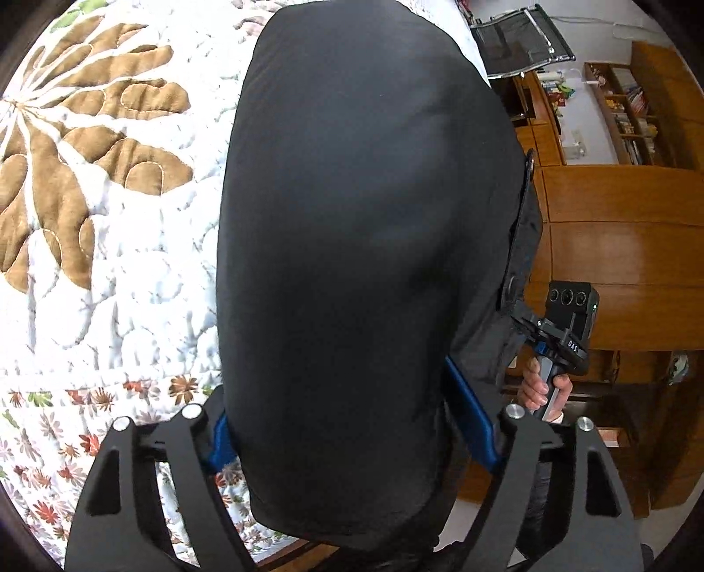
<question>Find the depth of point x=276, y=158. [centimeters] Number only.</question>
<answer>7.8</answer>
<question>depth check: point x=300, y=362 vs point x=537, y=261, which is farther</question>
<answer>point x=537, y=261</answer>
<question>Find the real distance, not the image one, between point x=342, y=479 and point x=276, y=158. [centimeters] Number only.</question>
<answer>10.9</answer>
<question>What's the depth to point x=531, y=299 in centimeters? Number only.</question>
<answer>143.3</answer>
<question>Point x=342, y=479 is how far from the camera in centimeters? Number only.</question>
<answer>7.5</answer>
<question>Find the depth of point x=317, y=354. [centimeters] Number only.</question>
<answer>7.3</answer>
